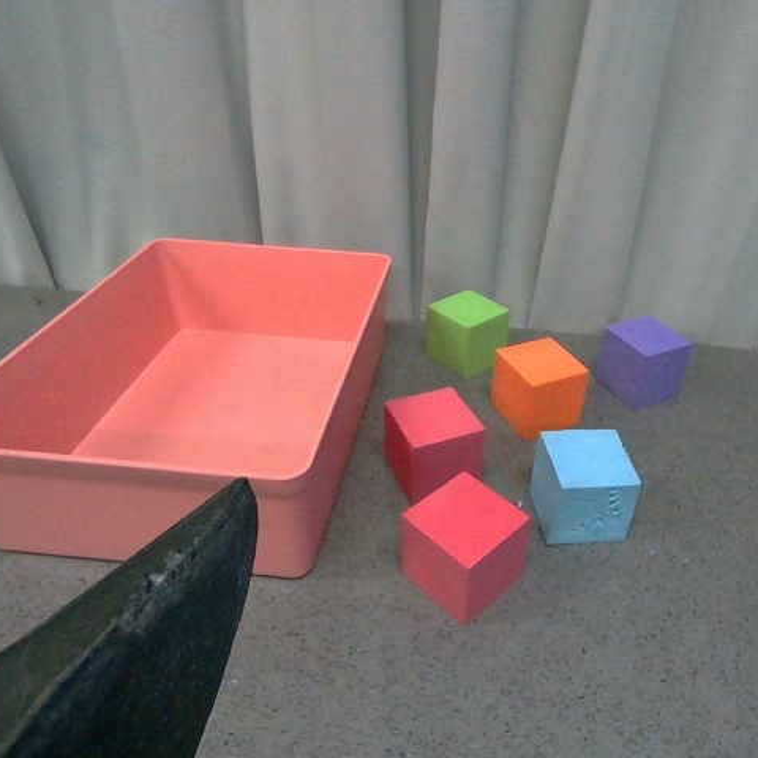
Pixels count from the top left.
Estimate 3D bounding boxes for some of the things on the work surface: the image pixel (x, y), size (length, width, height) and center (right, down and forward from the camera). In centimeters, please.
1. red cube: [465, 545], [6.2, 6.0, 6.0], [5.6, 11.5, 40.7] cm
2. light blue cube: [585, 487], [6.3, 5.6, 6.1], [14.6, 8.4, 45.2] cm

